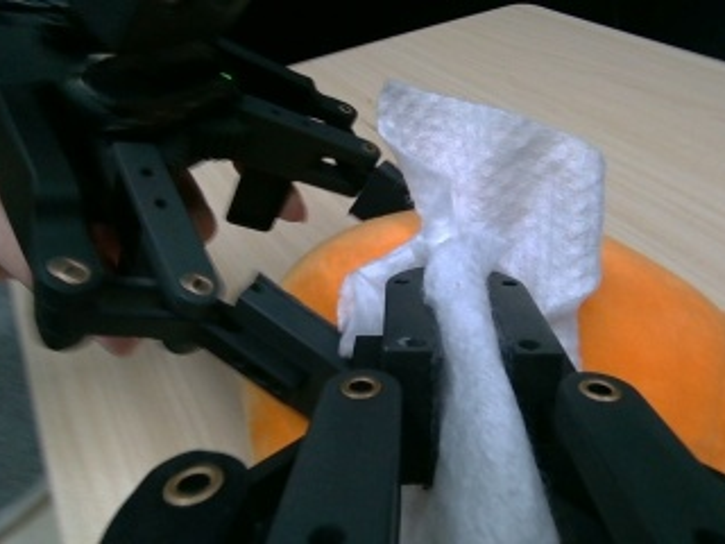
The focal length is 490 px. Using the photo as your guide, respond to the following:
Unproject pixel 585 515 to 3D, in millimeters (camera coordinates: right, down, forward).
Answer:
(28, 31, 59)

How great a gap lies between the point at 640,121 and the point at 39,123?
0.397 metres

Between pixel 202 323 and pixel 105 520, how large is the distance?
13.2 centimetres

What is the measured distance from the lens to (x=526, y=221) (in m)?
0.129

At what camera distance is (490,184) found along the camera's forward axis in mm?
135

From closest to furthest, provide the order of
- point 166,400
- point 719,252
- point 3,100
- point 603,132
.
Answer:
point 3,100 < point 166,400 < point 719,252 < point 603,132

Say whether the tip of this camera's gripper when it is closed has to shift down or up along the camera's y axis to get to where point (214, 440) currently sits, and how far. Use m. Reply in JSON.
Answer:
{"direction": "down", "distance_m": 0.062}

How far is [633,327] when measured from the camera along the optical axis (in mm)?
109

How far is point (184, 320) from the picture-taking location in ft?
0.367

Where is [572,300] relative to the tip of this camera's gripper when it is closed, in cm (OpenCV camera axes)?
(3.2, -0.2, 0.1)

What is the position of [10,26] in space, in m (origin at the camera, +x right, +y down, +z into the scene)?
(-0.087, -0.061, 0.128)

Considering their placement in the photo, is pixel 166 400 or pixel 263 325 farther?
pixel 166 400

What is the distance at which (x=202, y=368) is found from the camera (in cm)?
23.7

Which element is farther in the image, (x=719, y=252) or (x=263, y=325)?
(x=719, y=252)

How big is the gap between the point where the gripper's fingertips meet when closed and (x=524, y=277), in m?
0.025

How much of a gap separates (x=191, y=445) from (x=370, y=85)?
35.3 cm

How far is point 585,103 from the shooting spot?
399 millimetres

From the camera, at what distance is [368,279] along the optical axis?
0.112m

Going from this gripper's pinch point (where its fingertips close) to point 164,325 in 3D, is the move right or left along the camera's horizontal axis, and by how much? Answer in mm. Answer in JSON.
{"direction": "left", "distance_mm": 61}

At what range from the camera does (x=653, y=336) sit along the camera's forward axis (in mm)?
106

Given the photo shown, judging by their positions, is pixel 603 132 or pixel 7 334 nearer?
pixel 603 132

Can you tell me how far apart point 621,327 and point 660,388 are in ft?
0.057

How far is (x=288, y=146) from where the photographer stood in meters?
0.163

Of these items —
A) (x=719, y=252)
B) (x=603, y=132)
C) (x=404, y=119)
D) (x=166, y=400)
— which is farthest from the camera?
(x=603, y=132)

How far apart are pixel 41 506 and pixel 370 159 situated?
0.239 m

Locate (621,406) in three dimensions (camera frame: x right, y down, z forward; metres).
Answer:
(0.034, 0.018, 0.061)

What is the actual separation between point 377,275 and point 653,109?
1.255 feet
